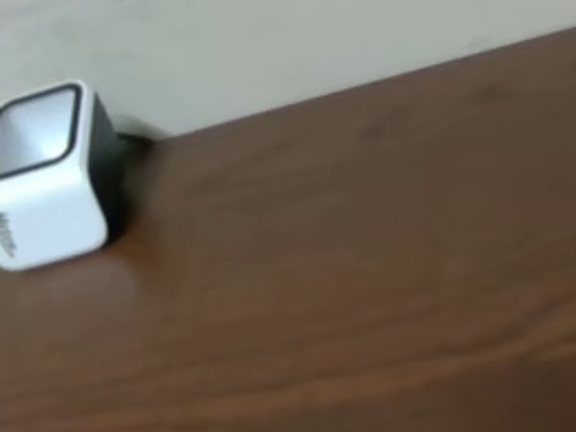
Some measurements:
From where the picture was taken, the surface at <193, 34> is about 58.7 cm away.
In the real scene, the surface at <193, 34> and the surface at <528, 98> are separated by 27.0 cm, point to point.
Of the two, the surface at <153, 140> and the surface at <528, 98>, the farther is the surface at <153, 140>.
